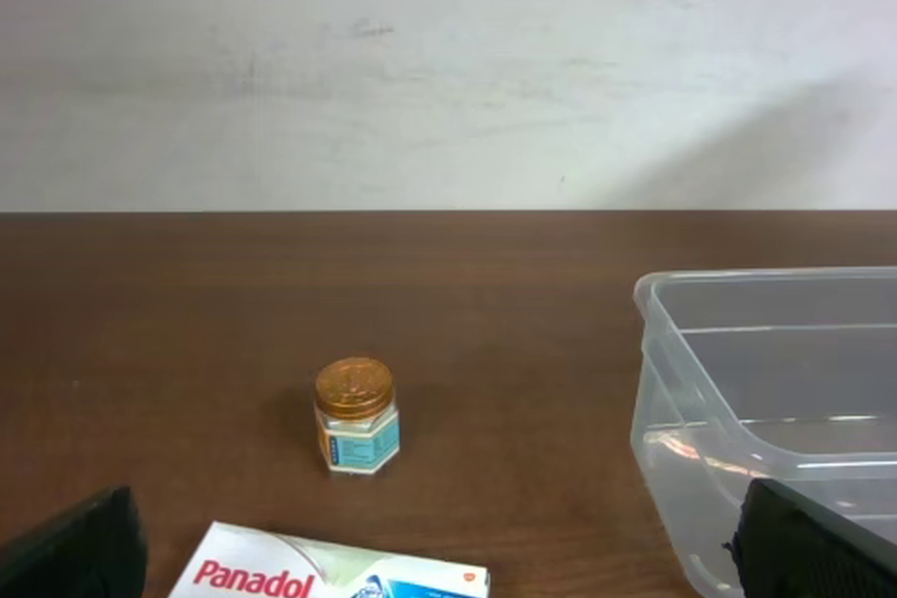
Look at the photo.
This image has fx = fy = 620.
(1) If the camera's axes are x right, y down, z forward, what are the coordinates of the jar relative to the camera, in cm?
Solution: (-4.6, 4.2, 30.9)
